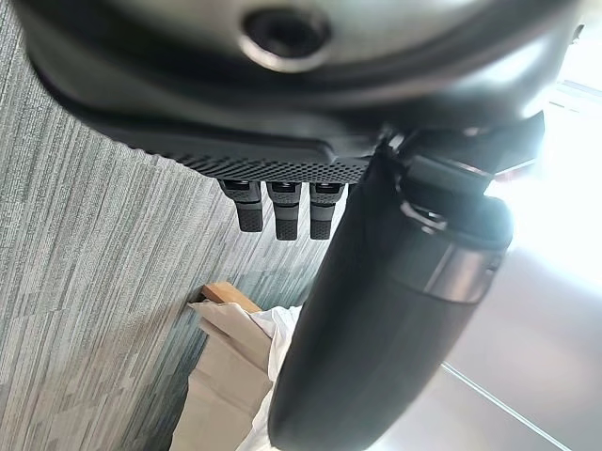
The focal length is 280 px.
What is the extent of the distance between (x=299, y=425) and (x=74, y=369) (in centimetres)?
123.6

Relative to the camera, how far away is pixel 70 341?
865 millimetres

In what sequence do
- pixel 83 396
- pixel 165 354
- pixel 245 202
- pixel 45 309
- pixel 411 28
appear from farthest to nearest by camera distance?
pixel 165 354, pixel 83 396, pixel 45 309, pixel 245 202, pixel 411 28

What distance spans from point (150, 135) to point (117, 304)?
1098 mm

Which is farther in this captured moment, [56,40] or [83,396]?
[83,396]

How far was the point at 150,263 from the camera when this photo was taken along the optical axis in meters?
0.956

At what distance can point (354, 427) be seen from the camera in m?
0.072

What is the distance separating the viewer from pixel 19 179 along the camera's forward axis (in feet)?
1.819

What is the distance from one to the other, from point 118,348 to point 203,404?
0.425 meters

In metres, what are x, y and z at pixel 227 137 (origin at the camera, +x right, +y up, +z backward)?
(-0.019, 0.021, -0.061)

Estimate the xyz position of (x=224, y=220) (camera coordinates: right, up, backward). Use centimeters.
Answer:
(-36.1, 6.4, -113.3)

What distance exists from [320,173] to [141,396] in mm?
1693

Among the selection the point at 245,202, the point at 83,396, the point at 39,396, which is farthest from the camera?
the point at 83,396

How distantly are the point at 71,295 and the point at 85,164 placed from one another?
0.389m

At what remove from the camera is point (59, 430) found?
102.8cm

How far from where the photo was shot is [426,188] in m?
0.056

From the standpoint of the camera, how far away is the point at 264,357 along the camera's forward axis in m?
1.075

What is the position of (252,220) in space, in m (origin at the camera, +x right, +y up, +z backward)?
(-0.043, 0.011, -0.193)

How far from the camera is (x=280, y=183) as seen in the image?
163mm

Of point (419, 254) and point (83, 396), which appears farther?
point (83, 396)

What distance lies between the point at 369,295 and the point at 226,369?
1.266 m

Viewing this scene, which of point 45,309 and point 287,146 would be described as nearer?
point 287,146

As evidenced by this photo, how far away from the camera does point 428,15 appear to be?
0.146 ft
